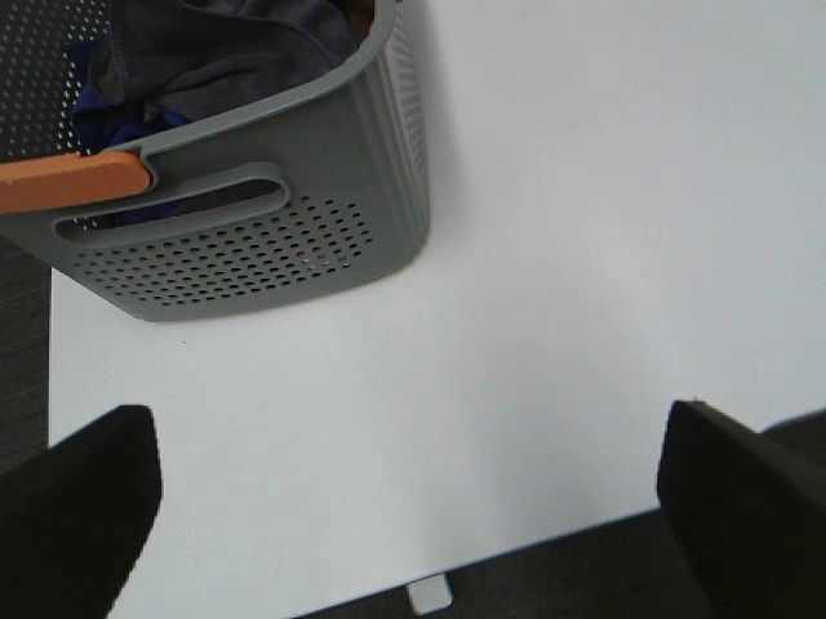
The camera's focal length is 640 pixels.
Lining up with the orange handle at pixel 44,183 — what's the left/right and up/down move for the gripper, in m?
0.157 left, 0.013 up
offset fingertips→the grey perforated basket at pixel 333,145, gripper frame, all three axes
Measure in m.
0.034 left, 0.025 up, 0.207 forward
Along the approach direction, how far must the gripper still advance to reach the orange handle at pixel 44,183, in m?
0.178
